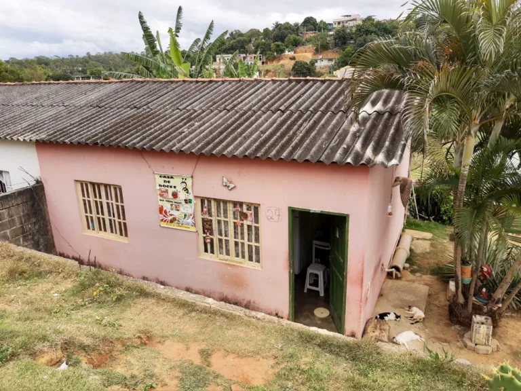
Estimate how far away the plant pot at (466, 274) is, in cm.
679.3
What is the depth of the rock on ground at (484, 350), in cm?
633.6
